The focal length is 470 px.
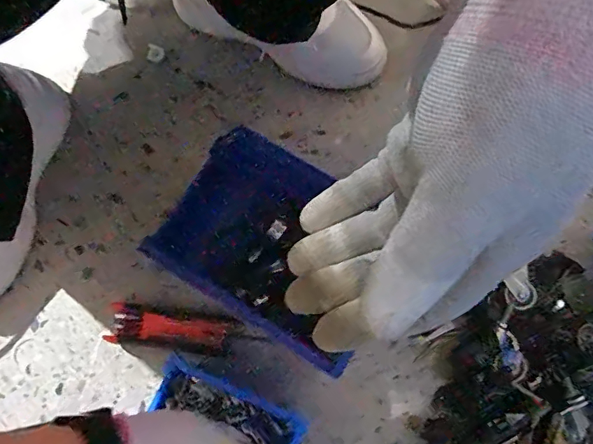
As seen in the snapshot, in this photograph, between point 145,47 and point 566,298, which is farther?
point 145,47

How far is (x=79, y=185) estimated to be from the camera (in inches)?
20.51

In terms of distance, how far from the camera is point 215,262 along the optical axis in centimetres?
48.5

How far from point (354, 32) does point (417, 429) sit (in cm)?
40.5

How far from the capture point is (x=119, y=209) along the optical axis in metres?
0.514

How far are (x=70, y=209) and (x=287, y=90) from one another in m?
0.277

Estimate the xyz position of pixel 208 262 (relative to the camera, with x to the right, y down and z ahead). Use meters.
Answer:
(-0.091, 0.042, 0.488)

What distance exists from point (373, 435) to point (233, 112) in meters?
0.377

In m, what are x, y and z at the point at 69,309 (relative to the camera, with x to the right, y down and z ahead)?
(-0.235, 0.091, 0.488)

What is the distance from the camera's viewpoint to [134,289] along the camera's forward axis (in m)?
0.495

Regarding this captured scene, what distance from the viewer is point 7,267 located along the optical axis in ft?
1.634

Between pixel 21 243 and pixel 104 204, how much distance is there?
94 millimetres

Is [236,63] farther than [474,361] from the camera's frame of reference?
Yes

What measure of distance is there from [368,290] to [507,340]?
0.345 metres

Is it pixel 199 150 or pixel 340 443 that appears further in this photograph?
pixel 199 150

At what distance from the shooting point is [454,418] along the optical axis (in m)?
0.438

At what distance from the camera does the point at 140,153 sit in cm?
53.9

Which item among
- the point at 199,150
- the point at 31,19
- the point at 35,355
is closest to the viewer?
the point at 31,19

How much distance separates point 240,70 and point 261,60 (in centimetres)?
2.8

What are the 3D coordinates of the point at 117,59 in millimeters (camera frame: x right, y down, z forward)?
(-218, -198, 577)

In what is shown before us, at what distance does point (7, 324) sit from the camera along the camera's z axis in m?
0.485

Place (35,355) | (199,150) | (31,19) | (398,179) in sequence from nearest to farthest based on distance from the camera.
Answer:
1. (398,179)
2. (31,19)
3. (35,355)
4. (199,150)

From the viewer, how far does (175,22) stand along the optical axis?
579mm
